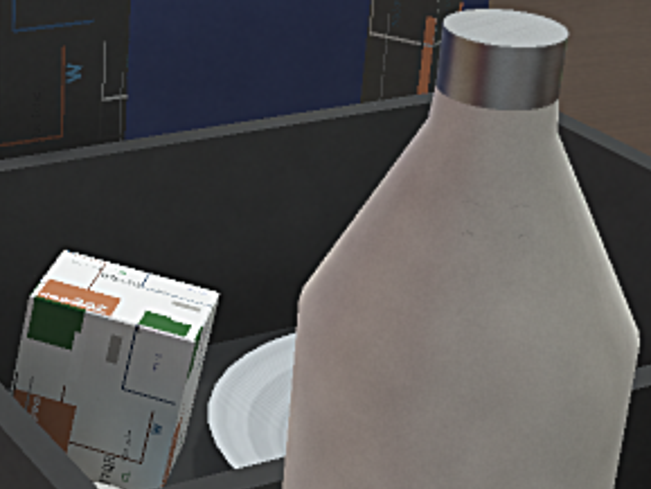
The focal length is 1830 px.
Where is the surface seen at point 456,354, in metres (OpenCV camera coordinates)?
(0.031, 0.027, 0.446)

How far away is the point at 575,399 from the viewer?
1.489 feet

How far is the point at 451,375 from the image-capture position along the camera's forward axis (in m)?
0.45

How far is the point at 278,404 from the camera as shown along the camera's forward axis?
0.88 meters

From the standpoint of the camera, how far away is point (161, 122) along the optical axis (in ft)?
4.37

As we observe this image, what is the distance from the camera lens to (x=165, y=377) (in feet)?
2.41

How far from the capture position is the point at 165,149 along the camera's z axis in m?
0.89

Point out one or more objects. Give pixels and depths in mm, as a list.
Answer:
- bottle [444, 485]: 456 mm
- box [113, 366]: 736 mm

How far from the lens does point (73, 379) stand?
29.15 inches

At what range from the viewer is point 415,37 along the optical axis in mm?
1037
